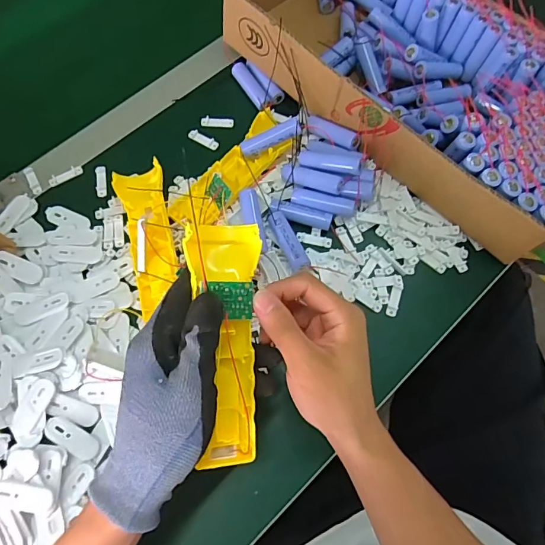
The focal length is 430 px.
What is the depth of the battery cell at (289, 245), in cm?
43.3
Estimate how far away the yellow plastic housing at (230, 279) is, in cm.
29.5
